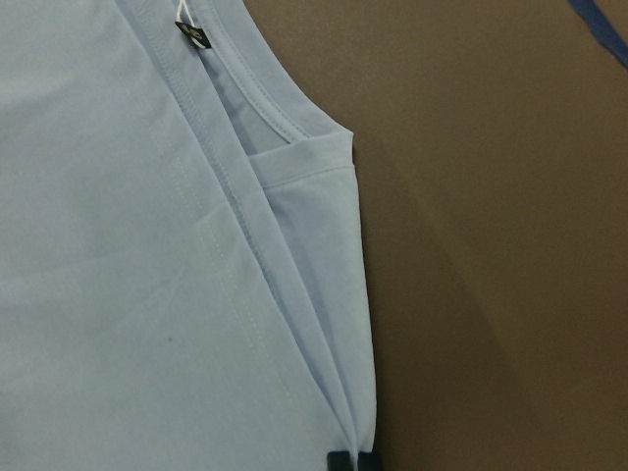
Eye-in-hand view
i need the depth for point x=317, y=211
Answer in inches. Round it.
8

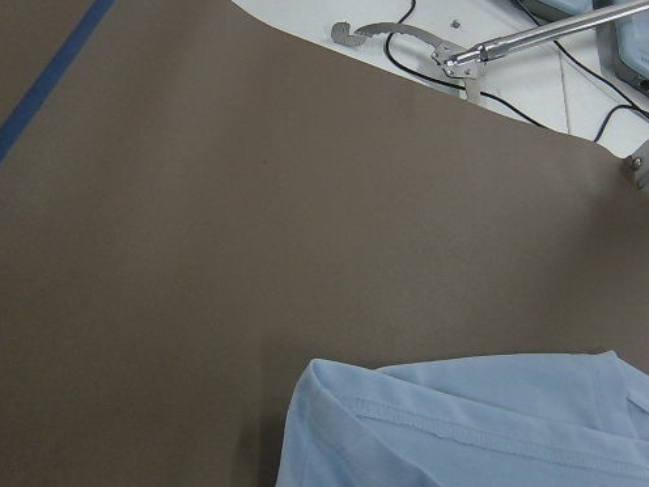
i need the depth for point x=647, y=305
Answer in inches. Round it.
14

